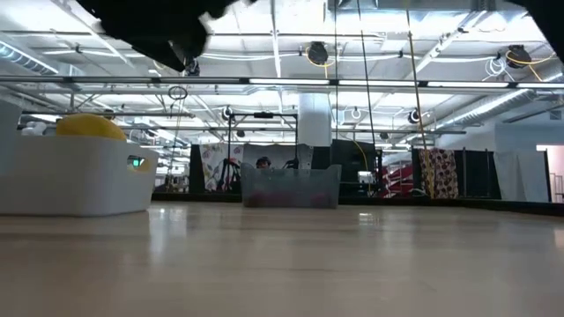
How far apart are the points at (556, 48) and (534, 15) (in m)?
0.05
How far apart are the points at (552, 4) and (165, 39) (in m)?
0.45
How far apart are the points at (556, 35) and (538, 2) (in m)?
0.05
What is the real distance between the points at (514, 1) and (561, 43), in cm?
7.9
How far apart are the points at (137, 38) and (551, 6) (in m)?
0.47
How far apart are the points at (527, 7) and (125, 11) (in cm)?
46.6
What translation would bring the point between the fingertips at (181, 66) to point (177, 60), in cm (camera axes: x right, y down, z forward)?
0.2, -0.1, -2.2
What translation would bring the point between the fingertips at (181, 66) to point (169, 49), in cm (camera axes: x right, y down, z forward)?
-0.6, -1.2, -2.8
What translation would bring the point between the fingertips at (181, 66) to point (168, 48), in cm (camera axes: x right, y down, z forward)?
-0.7, -1.3, -2.9
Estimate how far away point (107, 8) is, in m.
0.35
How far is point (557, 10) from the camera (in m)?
0.34
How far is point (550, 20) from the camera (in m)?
0.35
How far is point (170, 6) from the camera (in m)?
0.27
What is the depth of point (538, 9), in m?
0.36
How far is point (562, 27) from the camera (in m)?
0.35
